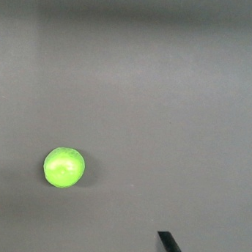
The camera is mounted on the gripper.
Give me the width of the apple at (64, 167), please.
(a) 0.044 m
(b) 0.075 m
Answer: b
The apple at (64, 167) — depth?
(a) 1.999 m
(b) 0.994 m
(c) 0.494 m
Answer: c
